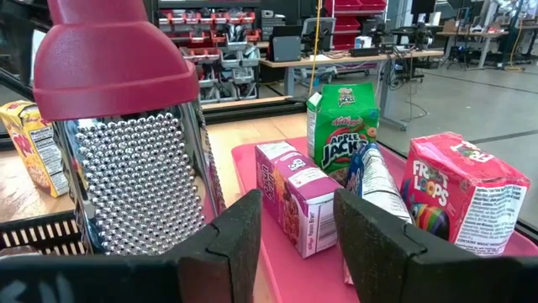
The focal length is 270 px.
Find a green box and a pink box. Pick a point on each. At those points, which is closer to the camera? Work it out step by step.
Green box: at (344, 122), depth ≈ 31.7 cm
Pink box: at (296, 195), depth ≈ 24.6 cm
Compare the depths: 24.6 < 31.7
Closer: pink box
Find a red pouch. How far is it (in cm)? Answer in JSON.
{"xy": [468, 193], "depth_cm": 17.1}
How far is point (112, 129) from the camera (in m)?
0.137
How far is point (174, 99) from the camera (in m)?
0.145
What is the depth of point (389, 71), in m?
2.695
